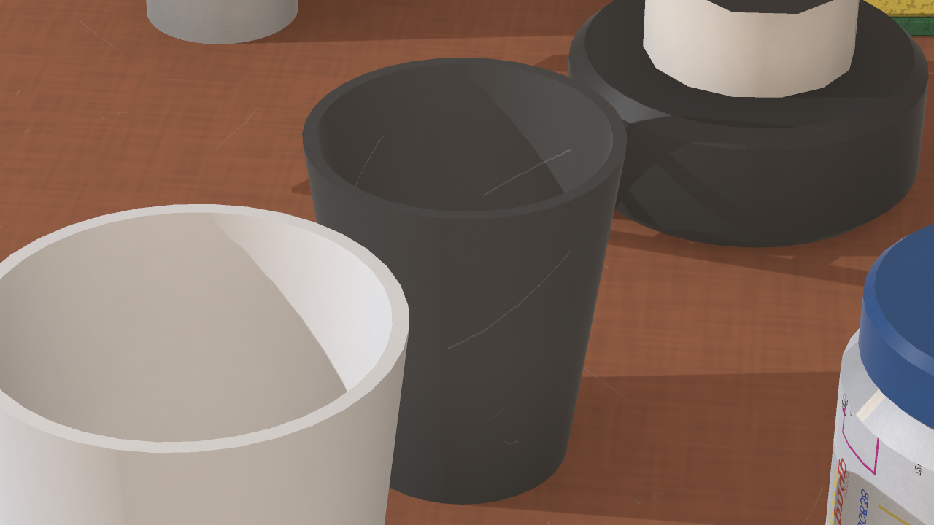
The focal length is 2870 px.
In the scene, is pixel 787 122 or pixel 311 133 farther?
pixel 787 122

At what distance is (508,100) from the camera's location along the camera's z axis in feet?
2.12

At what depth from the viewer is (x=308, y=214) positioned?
0.74 meters

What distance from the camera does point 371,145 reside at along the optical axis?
643 mm

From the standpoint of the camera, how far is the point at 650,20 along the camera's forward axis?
2.426 ft

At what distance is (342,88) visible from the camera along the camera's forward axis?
0.63 meters

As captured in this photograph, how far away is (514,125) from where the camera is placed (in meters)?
0.65

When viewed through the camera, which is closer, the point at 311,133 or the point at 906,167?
the point at 311,133

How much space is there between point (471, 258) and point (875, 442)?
3.99 inches

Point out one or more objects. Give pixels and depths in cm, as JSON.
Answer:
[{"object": "cup", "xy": [476, 267], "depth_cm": 59.6}]

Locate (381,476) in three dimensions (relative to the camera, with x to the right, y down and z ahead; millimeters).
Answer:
(-15, 38, 504)

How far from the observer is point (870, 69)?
74.0cm

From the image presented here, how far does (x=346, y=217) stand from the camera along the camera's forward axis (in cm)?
60.0

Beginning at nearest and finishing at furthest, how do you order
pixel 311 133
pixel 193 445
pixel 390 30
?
1. pixel 193 445
2. pixel 311 133
3. pixel 390 30

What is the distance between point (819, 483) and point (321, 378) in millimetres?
156

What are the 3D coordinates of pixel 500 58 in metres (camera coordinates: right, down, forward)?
(0.010, -0.058, 0.817)

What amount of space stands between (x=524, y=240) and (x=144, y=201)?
182 mm

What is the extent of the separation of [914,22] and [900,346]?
12.43 inches
